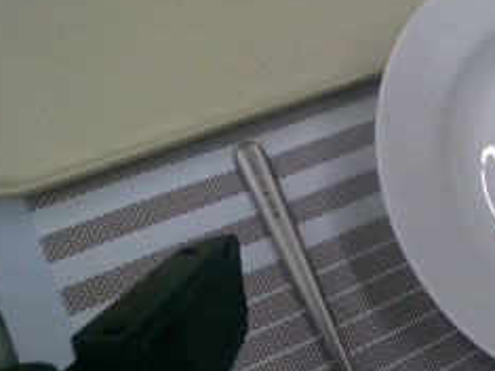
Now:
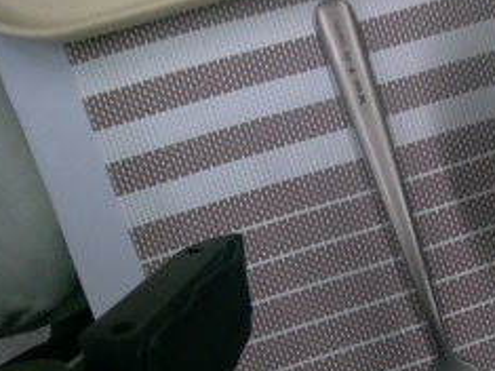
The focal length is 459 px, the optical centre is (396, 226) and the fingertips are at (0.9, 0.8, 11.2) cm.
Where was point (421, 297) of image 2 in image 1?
[340, 367]
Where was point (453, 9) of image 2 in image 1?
[340, 141]
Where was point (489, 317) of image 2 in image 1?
out of view
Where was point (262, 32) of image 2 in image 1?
[192, 172]
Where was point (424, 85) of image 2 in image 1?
[324, 198]
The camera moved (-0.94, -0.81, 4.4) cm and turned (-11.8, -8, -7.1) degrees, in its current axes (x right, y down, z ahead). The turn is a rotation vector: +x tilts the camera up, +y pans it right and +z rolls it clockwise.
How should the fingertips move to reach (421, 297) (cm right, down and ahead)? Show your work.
In image 1: (340, 367)
Lens distortion: small
Without the rotation = (340, 367) rotated by (11.8, 8, 7.1) degrees = (395, 264)
Disparity in y = 264 - 297 = -33 px
Pixels from centre = 264 - 226 = 38 px
Depth = (focal length * move down - pixels from centre * move ahead) / disparity = (459 * (-0.81) - 38 * 4.4) / (-33) = (-371.79 - 167.2) / (-33) = -538.99 / (-33) = 16.3 cm
Right of the camera = (x - centre x) * depth / focal length = (421 - 396) * 16.3 / 459 = 0.9 cm
Down from the camera = (y - centre y) * depth / focal length = (297 - 226) * 16.3 / 459 = 2.5 cm
From the fingertips = (right, down, depth) - fingertips = (0.9, 2.5, 16.3) - (0.9, 0.8, 11.2) = (0.0, 1.7, 5.1) cm
Between the fingers? no
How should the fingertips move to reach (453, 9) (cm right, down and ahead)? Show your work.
In image 1: (340, 141)
Lens distortion: small
Without the rotation = (340, 141) rotated by (11.8, 8, 7.1) degrees = (421, 36)
Disparity in x = 421 - 453 = -32 px
Pixels from centre = 421 - 396 = 25 px
Depth = (focal length * move right - pixels from centre * move ahead) / disparity = (459 * (-0.94) - 25 * 4.4) / (-32) = (-431.46 - 110) / (-32) = -541.46 / (-32) = 16.9 cm
Right of the camera = (x - centre x) * depth / focal length = (453 - 396) * 16.9 / 459 = 2.1 cm
Down from the camera = (y - centre y) * depth / focal length = (9 - 226) * 16.9 / 459 = -8.0 cm
From the fingertips = (right, down, depth) - fingertips = (2.1, -8.0, 16.9) - (0.9, 0.8, 11.2) = (1.2, -8.8, 5.7) cm
Between the fingers? no
